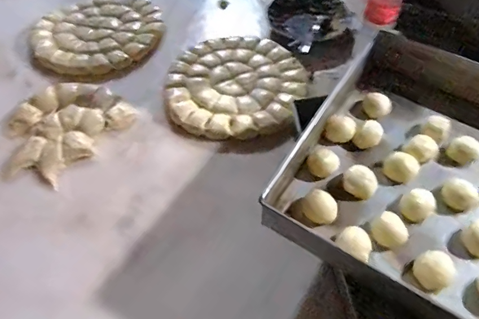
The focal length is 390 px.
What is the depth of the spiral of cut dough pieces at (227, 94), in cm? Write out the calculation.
Endpoints: (164, 88), (308, 88)
Real span ≈ 29.3 cm
Span in pixels = 308 - 164 = 144 px
Depth = focal length * real span / span in pixels = 390 * 29.3 / 144 = 79.4 cm
